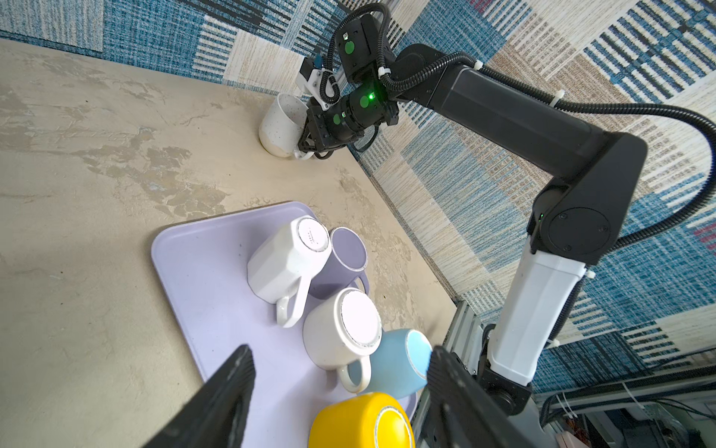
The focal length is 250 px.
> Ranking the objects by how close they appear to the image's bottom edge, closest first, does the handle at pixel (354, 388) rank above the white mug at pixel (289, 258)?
yes
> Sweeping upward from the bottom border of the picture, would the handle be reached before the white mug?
yes
